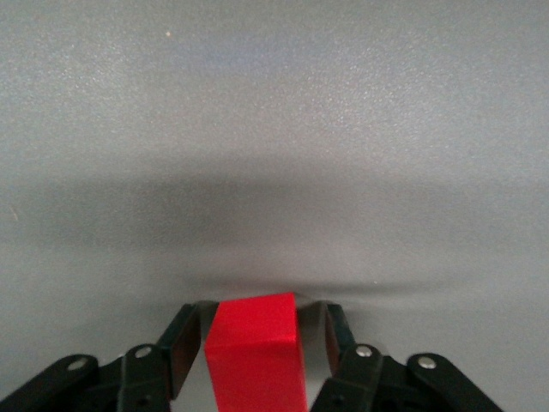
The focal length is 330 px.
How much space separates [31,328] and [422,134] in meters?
0.200

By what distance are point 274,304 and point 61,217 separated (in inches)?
4.01

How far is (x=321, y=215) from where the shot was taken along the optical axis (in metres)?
0.146

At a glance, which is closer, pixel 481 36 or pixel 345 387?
pixel 345 387

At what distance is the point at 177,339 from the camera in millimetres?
127

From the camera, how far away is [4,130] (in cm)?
14.0

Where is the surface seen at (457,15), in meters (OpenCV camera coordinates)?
(0.072, -0.077, 0.131)

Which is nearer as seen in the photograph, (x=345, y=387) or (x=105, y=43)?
(x=345, y=387)

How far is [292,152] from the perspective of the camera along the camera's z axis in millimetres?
141

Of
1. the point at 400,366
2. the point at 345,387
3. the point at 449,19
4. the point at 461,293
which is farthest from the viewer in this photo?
the point at 461,293

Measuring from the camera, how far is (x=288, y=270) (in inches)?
5.94

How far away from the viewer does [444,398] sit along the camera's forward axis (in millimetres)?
88

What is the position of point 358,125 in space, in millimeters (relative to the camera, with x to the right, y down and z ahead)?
(35, -34, 139)

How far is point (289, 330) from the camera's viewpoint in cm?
12.5

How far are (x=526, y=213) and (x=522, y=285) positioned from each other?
0.112 ft

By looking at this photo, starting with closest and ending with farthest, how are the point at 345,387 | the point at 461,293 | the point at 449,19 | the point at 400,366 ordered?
the point at 345,387
the point at 400,366
the point at 449,19
the point at 461,293

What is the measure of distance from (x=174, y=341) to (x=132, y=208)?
0.196ft

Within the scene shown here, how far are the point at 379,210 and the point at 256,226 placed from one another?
54mm

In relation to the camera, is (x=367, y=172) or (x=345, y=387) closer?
(x=345, y=387)

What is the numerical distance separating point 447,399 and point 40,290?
169mm

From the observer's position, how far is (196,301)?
0.504ft

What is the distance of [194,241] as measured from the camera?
0.148 meters

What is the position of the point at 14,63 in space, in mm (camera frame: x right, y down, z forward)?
(-107, -59, 135)
